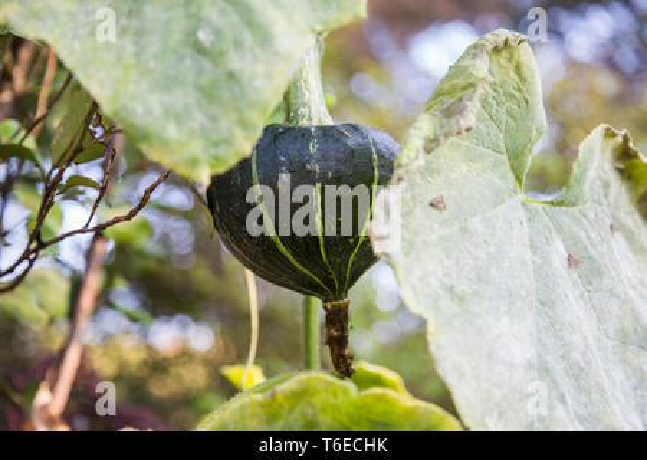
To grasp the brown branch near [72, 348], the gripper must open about 0.6 in.
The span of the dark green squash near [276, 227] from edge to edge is 3.6 in.
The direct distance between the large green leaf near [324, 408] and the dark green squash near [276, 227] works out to 4.8 in.
